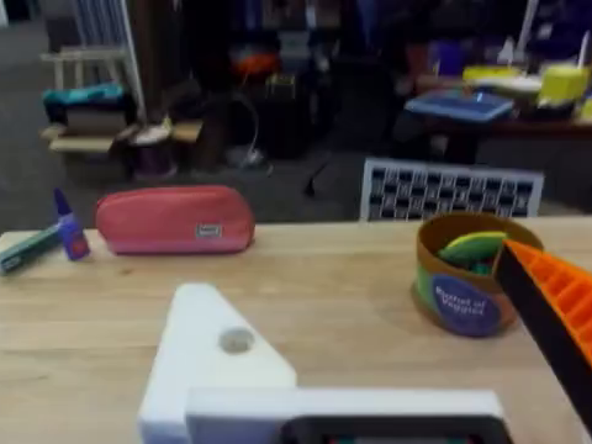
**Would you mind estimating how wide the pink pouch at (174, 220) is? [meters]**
Something like 0.101 m.

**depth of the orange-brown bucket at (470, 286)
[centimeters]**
47.4 cm or so.

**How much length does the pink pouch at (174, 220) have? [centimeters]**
Around 24.2 cm long.

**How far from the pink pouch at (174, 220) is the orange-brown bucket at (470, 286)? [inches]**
Around 16.4 in, point to point.

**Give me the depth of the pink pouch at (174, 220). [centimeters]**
It's roughly 66.7 cm from the lens.

